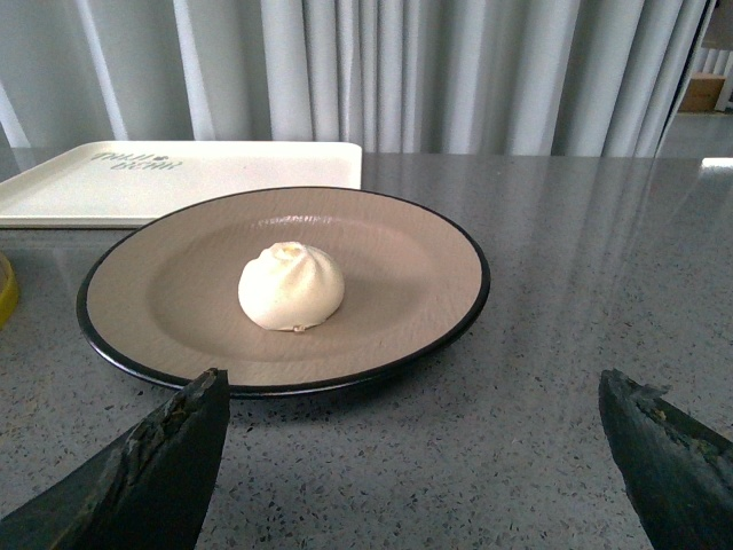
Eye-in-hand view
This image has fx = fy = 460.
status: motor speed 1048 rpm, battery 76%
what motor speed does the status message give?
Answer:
1048 rpm
What left-right shift would put the TCP in line with the white pleated bun @ <292, 288>? Roughly is fine.
Answer:
0.05 meters to the left
The distance from the gripper fingertips to the tan plate @ <412, 253> is what? Roughly is fine.
Answer:
0.21 meters
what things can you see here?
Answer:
bun, plate, white tray, yellow object, curtain, gripper fingers
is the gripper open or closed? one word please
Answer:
open
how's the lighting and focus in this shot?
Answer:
it's evenly lit and mostly sharp, with a small bright glare at the right edge.
